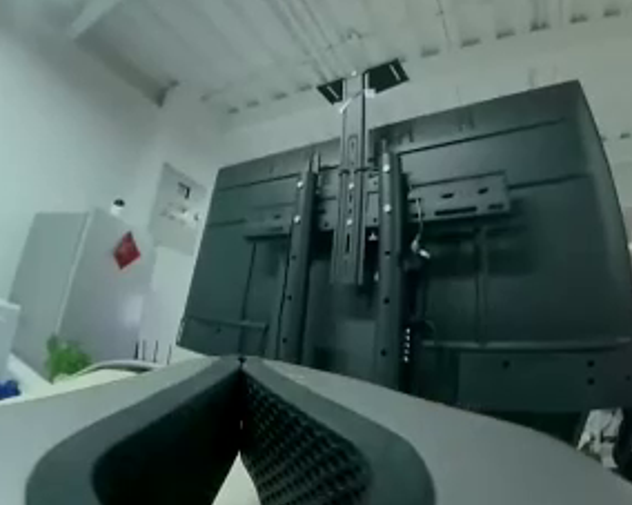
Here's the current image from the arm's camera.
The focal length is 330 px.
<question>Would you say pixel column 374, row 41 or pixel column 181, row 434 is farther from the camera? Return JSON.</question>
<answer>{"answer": "pixel column 374, row 41"}</answer>
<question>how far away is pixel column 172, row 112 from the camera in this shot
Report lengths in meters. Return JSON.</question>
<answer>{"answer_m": 2.40}</answer>
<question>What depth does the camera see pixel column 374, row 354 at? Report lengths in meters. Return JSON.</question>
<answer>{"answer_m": 0.63}</answer>
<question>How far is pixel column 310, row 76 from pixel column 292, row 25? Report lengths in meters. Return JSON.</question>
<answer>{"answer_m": 0.53}</answer>
